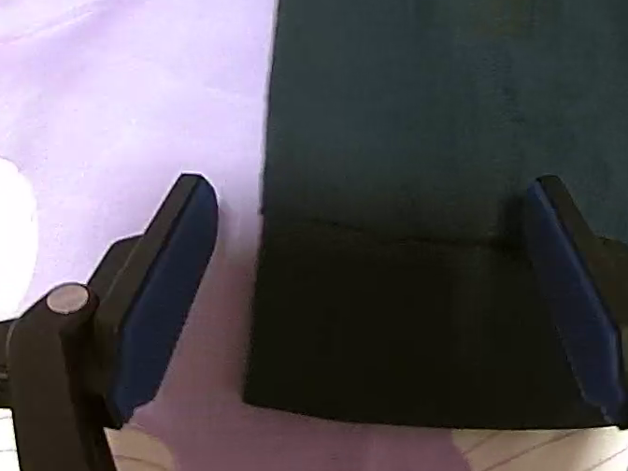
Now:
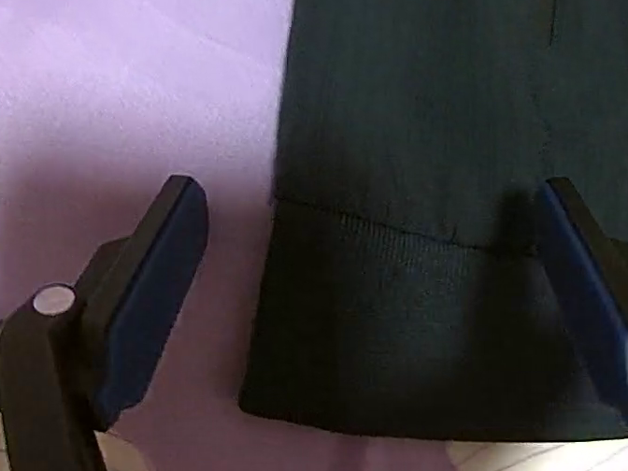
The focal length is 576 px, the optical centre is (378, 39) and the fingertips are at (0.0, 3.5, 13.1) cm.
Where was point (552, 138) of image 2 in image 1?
[530, 129]
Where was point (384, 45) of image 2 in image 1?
[355, 64]
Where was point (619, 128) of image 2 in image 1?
[608, 106]
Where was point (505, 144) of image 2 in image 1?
[473, 142]
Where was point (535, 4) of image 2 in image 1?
out of view
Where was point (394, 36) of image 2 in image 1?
[365, 55]
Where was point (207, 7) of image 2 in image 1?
[198, 58]
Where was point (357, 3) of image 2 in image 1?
[328, 31]
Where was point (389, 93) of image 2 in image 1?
[361, 107]
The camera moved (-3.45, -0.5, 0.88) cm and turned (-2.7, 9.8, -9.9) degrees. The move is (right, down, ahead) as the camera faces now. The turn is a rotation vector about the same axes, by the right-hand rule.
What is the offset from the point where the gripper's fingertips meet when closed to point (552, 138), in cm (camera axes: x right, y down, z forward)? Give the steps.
In image 1: (530, 129)
Lens distortion: small
Without the rotation = (530, 129) rotated by (2.7, -9.8, 9.9) degrees = (413, 115)
Parallax in x = 413 − 552 = -139 px
Pixels from centre = 413 − 378 = 35 px
Depth = (focal length × move right − pixels from centre × move ahead) ÷ parallax = (576 × (-3.45) − 35 × 0.88) ÷ (-139) = (-1987.2 − 30.8) ÷ (-139) = -2018 ÷ (-139) = 14.5 cm
Right of the camera ≈ 4.6 cm
Down from the camera ≈ 2.6 cm
Offset = (right, down, depth) − fingertips = (4.6, 2.6, 14.5) − (0.0, 3.5, 13.1) = (4.6, -0.9, 1.4) cm
Between the fingers? no
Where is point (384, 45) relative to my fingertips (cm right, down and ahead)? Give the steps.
In image 1: (355, 64)
Lens distortion: small
Without the rotation = (355, 64) rotated by (2.7, -9.8, 9.9) degrees = (253, 24)
Parallax in x = 253 − 384 = -131 px
Pixels from centre = 253 − 378 = -125 px
Depth = (focal length × move right − pixels from centre × move ahead) ÷ parallax = (576 × (-3.45) − (-125) × 0.88) ÷ (-131) = (-1987.2 − (-110)) ÷ (-131) = -1877.2 ÷ (-131) = 14.3 cm
Right of the camera = (x − centre x) × depth ÷ focal length = (384 − 378) × 14.3 ÷ 576 = 0.1 cm
Down from the camera = (y − centre y) × depth ÷ focal length = (45 − 39) × 14.3 ÷ 576 = 0.1 cm
Offset = (right, down, depth) − fingertips = (0.1, 0.1, 14.3) − (0.0, 3.5, 13.1) = (0.1, -3.4, 1.2) cm
Between the fingers? no
